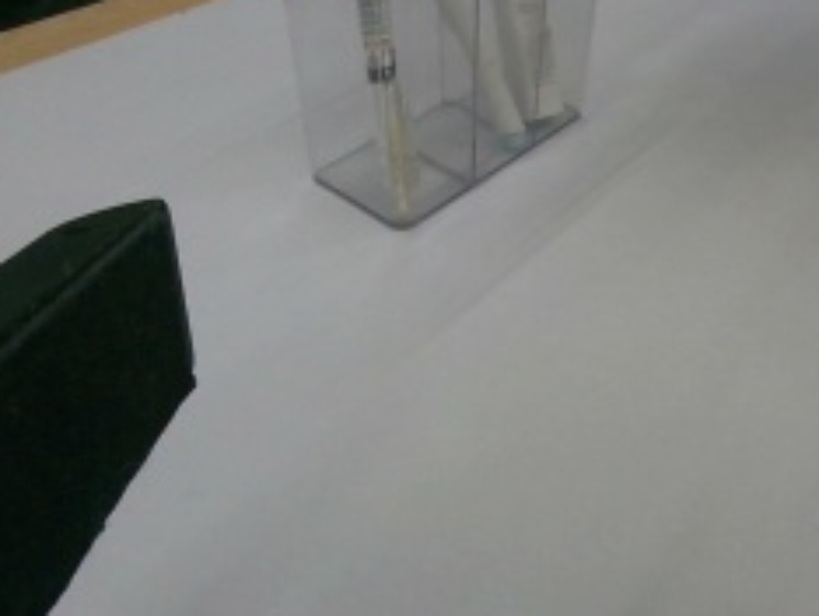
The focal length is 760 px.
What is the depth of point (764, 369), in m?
0.255
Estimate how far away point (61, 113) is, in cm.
36.9
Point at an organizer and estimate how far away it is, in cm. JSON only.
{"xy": [474, 64], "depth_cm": 29.0}
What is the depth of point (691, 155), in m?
0.353
